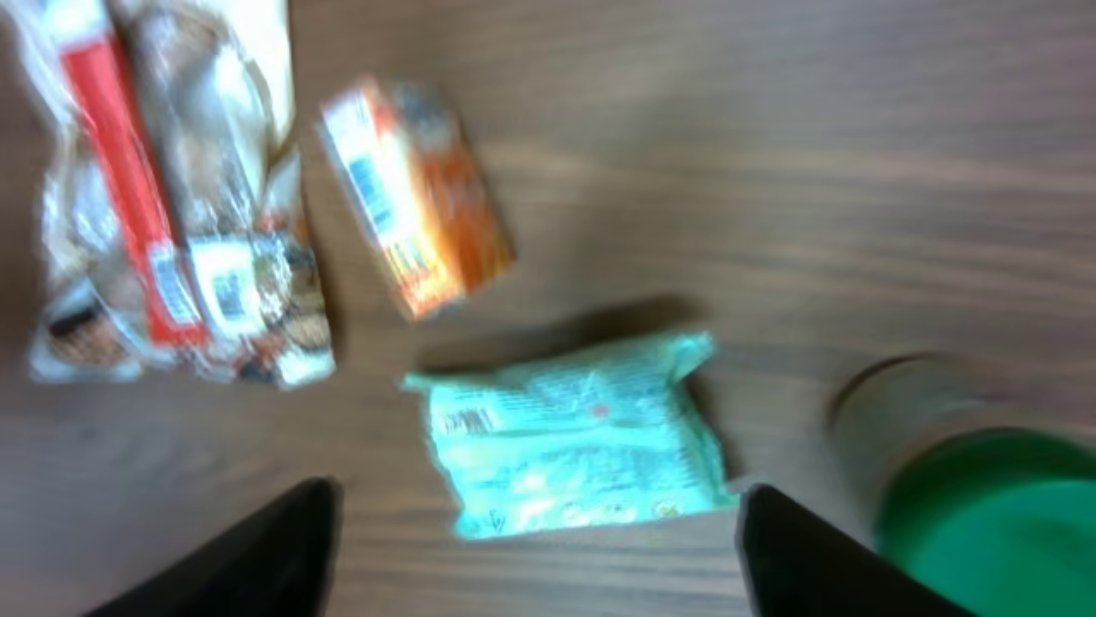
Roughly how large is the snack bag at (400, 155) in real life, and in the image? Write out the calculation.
Real size ≈ 7.1 cm
Endpoints: (365, 79), (465, 295)
Size in pixels = sqrt((465 - 365)^2 + (295 - 79)^2) = 238 px
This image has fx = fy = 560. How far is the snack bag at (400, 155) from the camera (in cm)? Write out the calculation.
Depth = focal length * real size / size in pixels = 560 * 7.1 / 238 = 16.7 cm
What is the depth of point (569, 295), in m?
0.218
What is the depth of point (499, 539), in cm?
25.7
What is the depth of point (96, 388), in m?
0.304
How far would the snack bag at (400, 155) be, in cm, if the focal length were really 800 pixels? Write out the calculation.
Depth = focal length * real size / size in pixels = 800 * 7.1 / 238 = 23.9 cm
